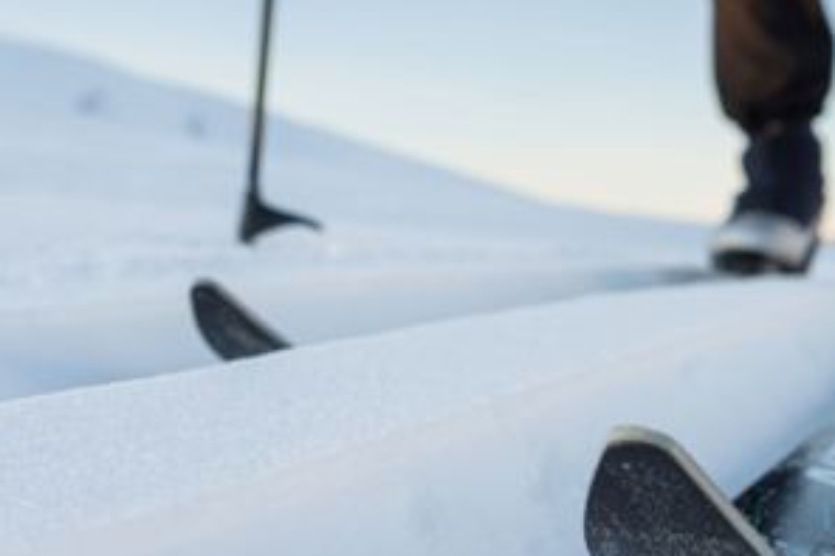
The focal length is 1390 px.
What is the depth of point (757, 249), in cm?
134.7
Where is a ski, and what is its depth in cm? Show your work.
Position in the image: (407, 300)
Endpoints: (193, 323), (706, 272)
Size in the image = √((706 - 193)² + (323 - 272)²) = 516 px
Physical size ≈ 36.9 cm
Distance from the camera = focal length × physical size / size in the image = 1390 × 36.9 / 516 = 99.4 cm
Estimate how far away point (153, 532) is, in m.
0.41
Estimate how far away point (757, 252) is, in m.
1.35
